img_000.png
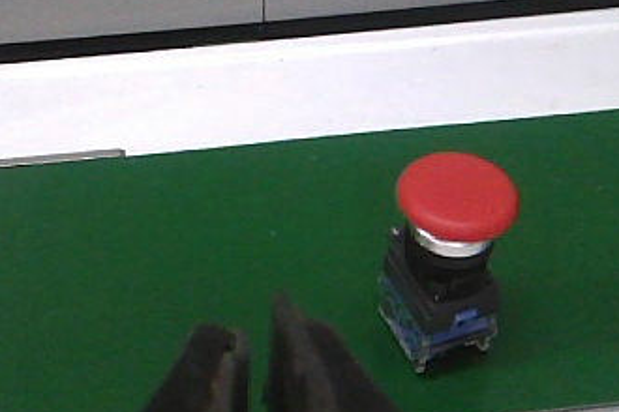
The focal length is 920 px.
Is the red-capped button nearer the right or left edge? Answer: Right.
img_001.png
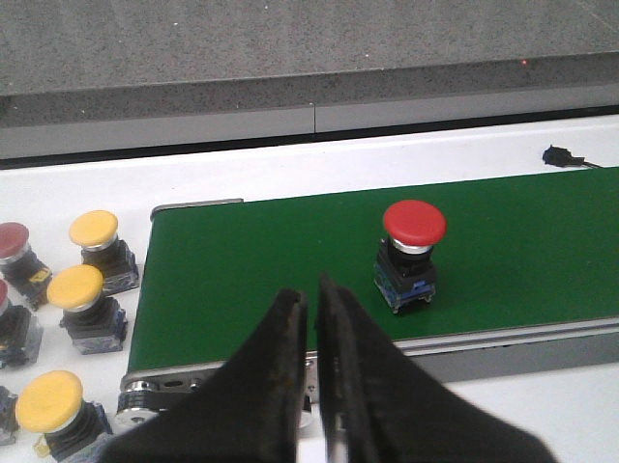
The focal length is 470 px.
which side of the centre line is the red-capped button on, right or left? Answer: Right.
